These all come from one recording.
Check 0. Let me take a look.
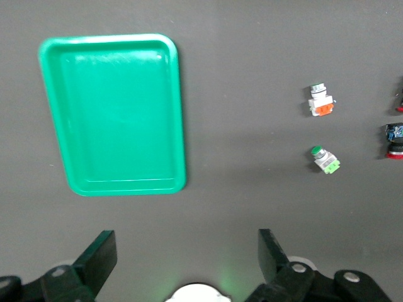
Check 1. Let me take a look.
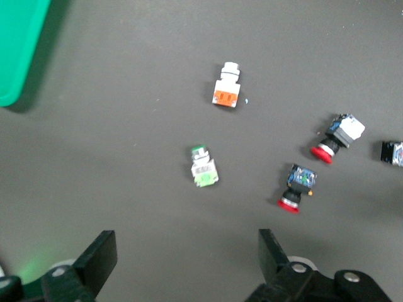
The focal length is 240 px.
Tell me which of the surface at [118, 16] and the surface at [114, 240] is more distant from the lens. surface at [118, 16]
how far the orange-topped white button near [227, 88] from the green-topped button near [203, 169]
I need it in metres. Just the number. 0.131
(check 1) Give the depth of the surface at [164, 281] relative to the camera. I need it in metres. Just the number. 0.472
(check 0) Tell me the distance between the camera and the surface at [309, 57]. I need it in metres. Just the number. 0.489
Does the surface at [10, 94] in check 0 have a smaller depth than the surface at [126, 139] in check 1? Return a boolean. false
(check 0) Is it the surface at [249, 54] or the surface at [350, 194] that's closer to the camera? surface at [249, 54]
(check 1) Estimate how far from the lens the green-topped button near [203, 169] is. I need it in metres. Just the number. 0.393
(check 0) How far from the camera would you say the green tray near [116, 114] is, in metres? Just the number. 0.525
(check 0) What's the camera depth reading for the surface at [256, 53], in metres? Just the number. 0.487
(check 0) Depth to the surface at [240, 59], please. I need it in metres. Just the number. 0.491
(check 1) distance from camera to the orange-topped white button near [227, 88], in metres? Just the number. 0.365
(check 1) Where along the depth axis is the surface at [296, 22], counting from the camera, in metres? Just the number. 0.367
